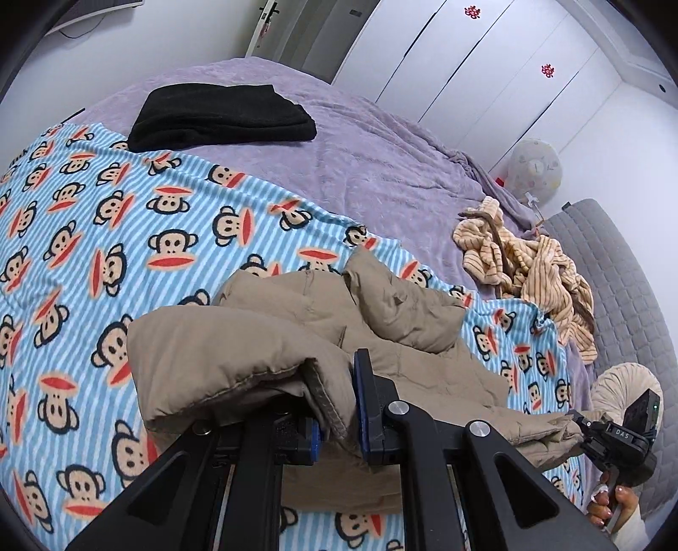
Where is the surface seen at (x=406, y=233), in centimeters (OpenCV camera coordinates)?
(15.7, -13.6, 61.3)

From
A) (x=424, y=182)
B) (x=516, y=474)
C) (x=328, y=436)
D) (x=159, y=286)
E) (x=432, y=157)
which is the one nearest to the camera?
(x=516, y=474)

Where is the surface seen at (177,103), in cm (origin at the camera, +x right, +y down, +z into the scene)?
(-38.8, -44.2, 40.7)

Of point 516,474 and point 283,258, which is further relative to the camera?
point 283,258

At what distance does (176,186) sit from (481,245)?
2.403 ft

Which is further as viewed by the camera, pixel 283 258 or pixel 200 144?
pixel 200 144

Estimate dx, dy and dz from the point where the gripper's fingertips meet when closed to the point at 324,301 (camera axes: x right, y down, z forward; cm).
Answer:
(-2.3, -1.8, 21.8)

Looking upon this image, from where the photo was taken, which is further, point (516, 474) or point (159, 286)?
point (159, 286)

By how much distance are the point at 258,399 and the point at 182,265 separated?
0.31m

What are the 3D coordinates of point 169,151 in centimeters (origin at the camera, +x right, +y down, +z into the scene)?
(-34.7, -27.9, 38.7)

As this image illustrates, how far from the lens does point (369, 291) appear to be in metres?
0.38

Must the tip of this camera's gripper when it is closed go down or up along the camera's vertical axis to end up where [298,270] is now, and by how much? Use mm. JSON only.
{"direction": "up", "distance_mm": 64}

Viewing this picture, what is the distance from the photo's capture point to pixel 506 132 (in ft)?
4.99

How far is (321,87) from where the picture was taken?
37.40 inches

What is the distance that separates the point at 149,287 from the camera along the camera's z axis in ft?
0.89

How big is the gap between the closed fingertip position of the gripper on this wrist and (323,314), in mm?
197

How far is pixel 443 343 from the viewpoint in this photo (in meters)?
0.41

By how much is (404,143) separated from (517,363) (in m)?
0.89

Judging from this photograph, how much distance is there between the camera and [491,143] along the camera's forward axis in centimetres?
164.5

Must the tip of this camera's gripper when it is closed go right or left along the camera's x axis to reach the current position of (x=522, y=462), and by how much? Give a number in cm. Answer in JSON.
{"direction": "right", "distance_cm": 5.0}

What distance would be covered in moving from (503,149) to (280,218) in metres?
2.17

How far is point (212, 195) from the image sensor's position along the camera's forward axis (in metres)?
0.39

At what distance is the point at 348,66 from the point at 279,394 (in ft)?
7.41

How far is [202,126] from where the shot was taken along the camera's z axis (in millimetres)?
421

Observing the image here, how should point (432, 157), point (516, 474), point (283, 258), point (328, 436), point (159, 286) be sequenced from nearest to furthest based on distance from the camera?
point (516, 474)
point (328, 436)
point (159, 286)
point (283, 258)
point (432, 157)

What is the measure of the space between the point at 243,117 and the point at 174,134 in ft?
0.55

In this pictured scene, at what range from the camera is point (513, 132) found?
1.49 m
